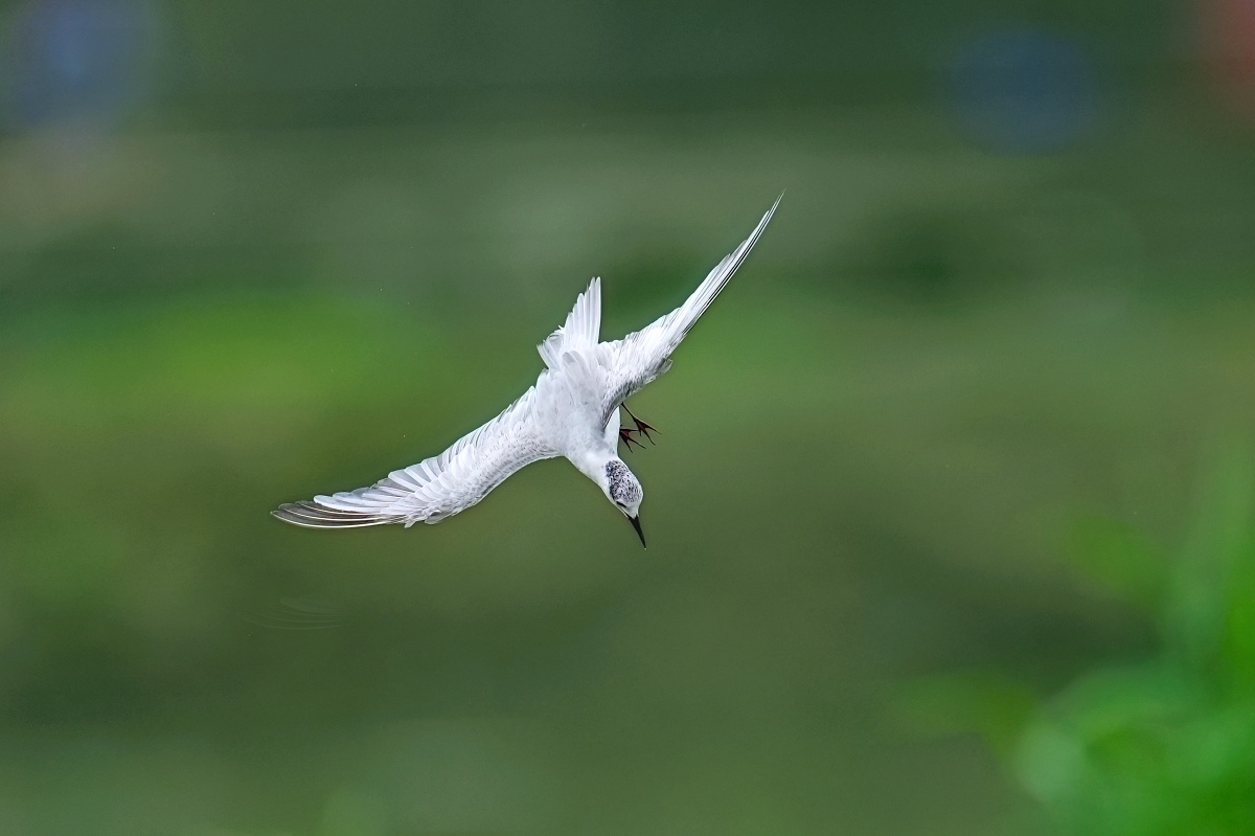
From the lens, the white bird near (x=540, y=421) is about 2.1 meters away.
